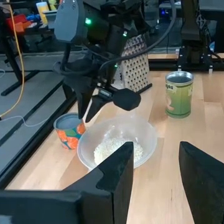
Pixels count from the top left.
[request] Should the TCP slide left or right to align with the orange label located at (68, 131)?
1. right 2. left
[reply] 2.
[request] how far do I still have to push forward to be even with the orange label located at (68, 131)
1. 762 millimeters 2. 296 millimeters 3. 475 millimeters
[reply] 2.
